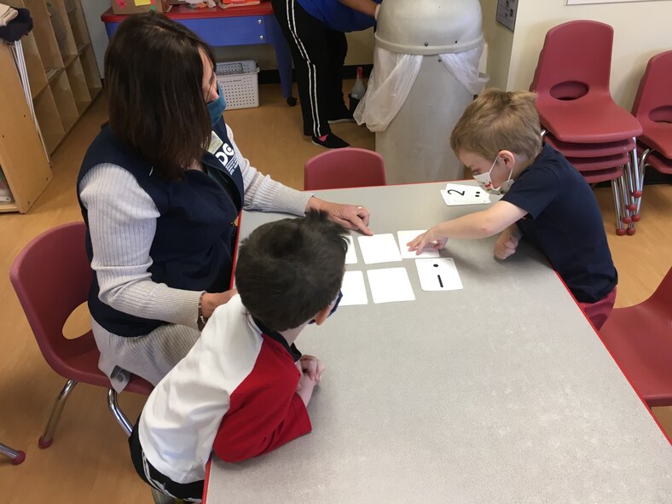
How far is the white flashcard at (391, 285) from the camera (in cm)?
122.2
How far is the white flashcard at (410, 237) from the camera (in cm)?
134.2
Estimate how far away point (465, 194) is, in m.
1.555
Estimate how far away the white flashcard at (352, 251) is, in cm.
132.5
